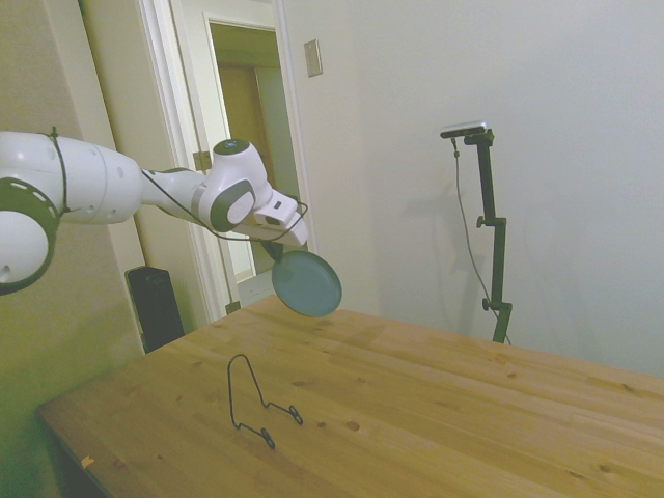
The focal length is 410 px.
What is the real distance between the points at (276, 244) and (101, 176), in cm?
46.6
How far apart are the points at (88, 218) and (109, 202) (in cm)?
3.6
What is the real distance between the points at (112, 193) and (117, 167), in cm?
3.6
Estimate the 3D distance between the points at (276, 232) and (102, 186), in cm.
41.5
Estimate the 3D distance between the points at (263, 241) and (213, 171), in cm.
26.0
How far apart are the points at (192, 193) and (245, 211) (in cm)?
9.8
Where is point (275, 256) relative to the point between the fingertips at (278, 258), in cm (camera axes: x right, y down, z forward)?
-0.4, -0.6, -2.5
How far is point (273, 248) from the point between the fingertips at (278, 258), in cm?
5.8
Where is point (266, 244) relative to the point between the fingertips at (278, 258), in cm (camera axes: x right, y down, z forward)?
-2.2, -3.6, -5.3
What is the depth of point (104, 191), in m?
0.519
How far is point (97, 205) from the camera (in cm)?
52.4
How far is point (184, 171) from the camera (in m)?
0.783
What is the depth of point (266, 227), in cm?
90.1
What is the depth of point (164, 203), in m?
0.762
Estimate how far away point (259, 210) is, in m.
0.833
